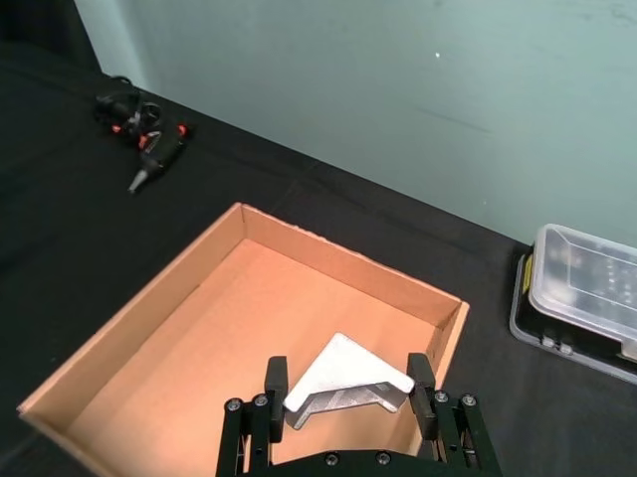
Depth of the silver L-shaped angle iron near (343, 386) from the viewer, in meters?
Seen from the camera, the silver L-shaped angle iron near (343, 386) lies at a depth of 0.146 meters.
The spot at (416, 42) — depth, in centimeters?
The spot at (416, 42) sits 57.4 centimeters from the camera.
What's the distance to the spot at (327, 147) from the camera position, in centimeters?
The spot at (327, 147) sits 80.2 centimeters from the camera.
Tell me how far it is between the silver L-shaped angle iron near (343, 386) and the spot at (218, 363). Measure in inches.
A string stretched from the silver L-shaped angle iron near (343, 386) to the spot at (218, 363) would measure 6.2 inches.
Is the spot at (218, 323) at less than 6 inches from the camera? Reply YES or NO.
NO.
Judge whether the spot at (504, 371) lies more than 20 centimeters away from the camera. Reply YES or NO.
YES.
